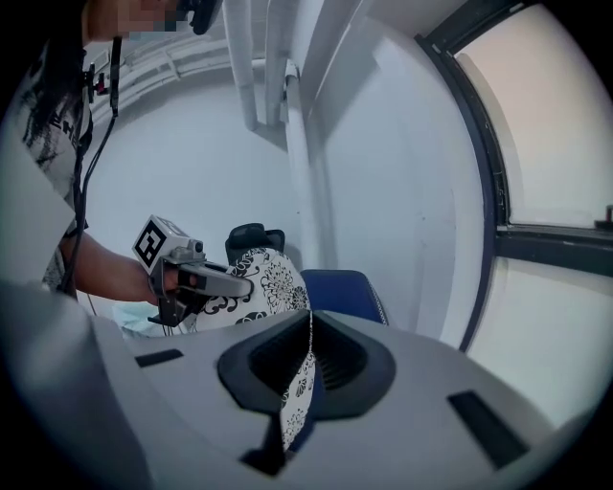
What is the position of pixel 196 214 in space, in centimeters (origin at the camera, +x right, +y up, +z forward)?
(-101.3, 25.2, 112.5)

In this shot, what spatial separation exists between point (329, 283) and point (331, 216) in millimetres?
577

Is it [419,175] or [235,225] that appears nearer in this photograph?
[419,175]

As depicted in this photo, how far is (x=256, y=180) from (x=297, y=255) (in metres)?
0.793

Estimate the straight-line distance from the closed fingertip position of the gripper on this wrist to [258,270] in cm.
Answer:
12.6

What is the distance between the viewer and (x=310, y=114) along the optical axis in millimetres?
935

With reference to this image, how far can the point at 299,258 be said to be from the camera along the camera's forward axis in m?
1.387

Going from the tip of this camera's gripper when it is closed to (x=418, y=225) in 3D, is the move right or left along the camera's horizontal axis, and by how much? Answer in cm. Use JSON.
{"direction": "right", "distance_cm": 32.7}

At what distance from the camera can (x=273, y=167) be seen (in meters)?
1.229

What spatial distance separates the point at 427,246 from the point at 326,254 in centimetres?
76.0

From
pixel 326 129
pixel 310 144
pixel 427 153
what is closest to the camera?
pixel 427 153

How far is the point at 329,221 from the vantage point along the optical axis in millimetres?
1032

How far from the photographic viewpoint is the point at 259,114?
106.8 cm

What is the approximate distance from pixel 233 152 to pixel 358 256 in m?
1.371

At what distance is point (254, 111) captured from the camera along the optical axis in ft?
3.038

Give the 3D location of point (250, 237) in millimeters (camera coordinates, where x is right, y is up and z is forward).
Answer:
(-441, 35, 1072)

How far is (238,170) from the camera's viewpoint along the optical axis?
1.164 m

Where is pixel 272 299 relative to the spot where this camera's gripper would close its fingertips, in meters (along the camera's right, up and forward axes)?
(-0.045, -0.030, 0.095)

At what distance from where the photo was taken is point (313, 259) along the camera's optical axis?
83.4 cm

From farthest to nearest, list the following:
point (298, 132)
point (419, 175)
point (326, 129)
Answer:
point (326, 129)
point (298, 132)
point (419, 175)

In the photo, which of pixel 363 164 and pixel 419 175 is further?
pixel 363 164

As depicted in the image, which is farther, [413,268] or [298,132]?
[298,132]

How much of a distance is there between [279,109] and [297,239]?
116.4cm

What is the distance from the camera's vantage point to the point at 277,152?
47.86 inches

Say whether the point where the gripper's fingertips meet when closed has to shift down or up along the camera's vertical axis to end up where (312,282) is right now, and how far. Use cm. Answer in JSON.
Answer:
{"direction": "down", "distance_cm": 10.9}

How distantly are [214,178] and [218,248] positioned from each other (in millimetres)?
643

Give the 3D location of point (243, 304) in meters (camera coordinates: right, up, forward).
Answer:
(-0.089, -0.087, 0.183)
